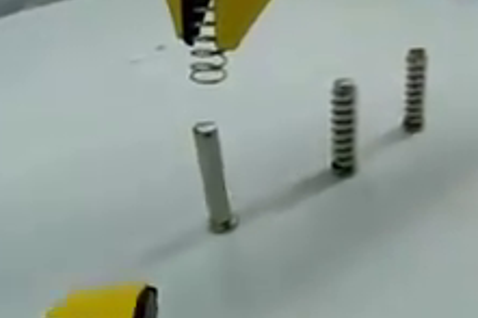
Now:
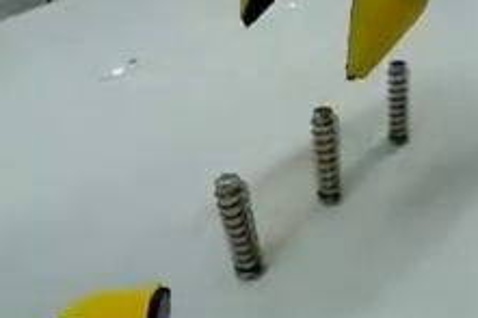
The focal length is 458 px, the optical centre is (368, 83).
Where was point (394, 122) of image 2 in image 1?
[410, 108]
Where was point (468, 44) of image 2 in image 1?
out of view
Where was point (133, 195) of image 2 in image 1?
[149, 160]
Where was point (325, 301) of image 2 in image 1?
[330, 262]
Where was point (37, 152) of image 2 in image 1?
[58, 119]
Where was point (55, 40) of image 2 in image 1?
[83, 27]
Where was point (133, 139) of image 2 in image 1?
[154, 113]
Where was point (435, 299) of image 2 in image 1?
[440, 267]
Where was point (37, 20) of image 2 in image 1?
[66, 10]
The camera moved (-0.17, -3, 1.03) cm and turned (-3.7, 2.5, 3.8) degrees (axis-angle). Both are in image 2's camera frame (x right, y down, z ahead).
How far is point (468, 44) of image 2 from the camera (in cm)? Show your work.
Match in image 1: out of view, so can't triangulate
Depth by eye: about 48.2 cm
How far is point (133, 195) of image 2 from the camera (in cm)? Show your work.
Match in image 1: (149, 160)
Lens distortion: too large to triangulate
Depth by eye: about 26.7 cm
